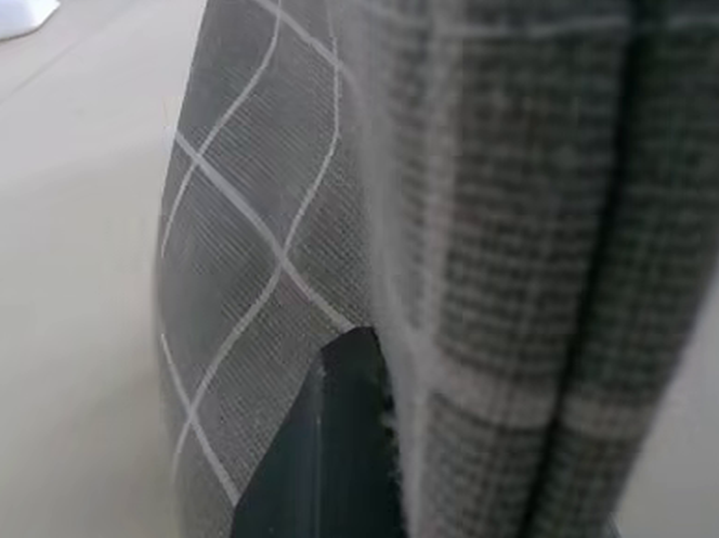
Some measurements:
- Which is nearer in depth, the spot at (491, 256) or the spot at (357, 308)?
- The spot at (491, 256).
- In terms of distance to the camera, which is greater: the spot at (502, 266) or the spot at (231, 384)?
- The spot at (231, 384).
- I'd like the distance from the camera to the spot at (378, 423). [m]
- Approximately 0.067 meters.
